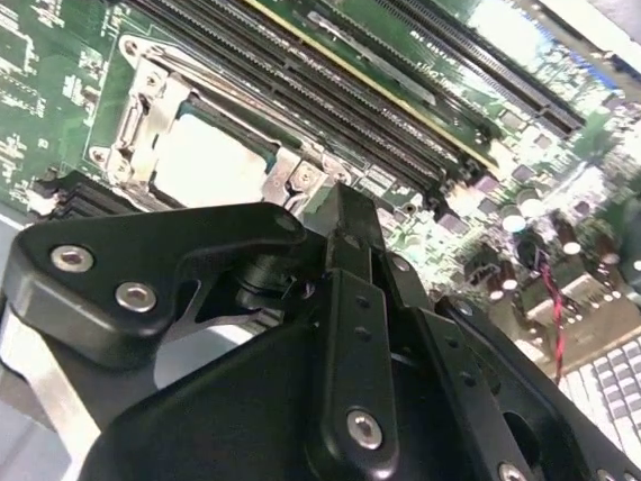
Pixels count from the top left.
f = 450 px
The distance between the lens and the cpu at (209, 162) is 7.2 in.
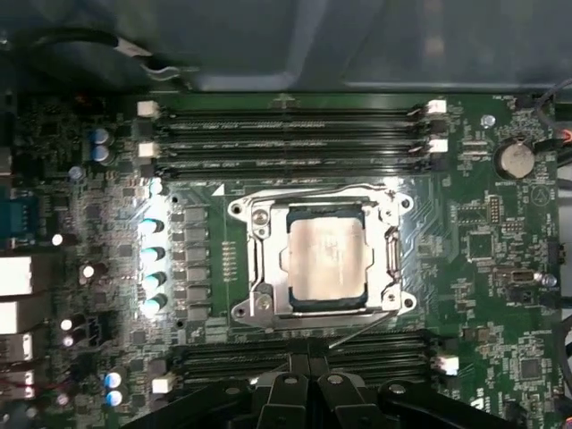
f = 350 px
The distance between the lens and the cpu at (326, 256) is 7.5 in.
